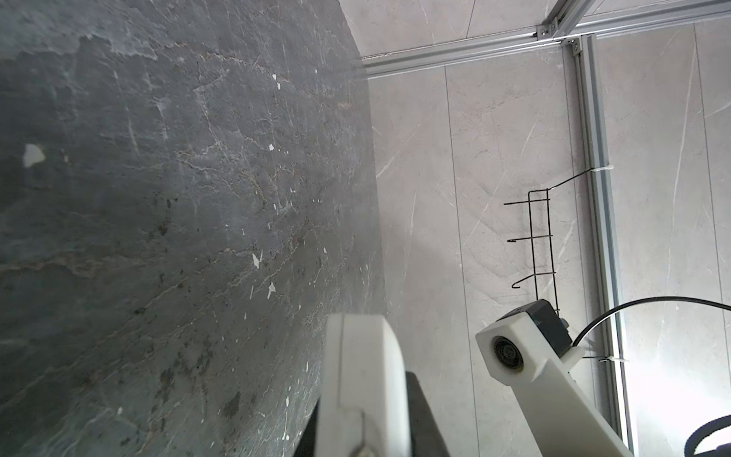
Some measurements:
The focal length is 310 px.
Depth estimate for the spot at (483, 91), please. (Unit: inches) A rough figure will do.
approximately 28 inches
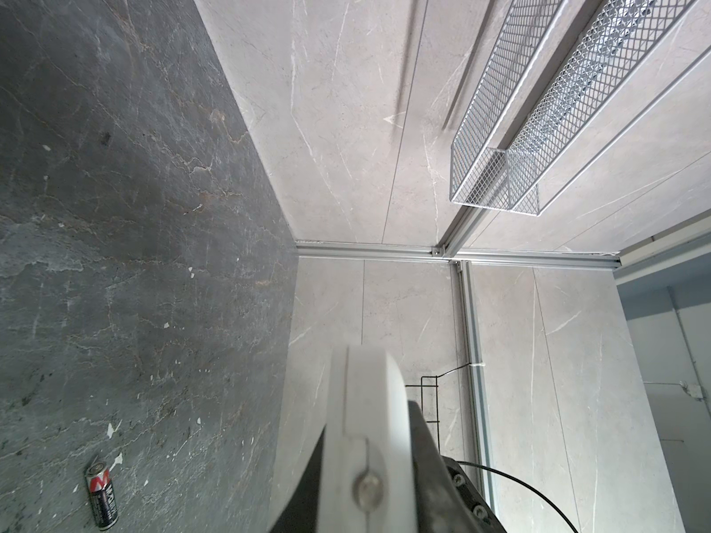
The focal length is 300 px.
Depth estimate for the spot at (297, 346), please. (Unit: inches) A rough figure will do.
approximately 31 inches
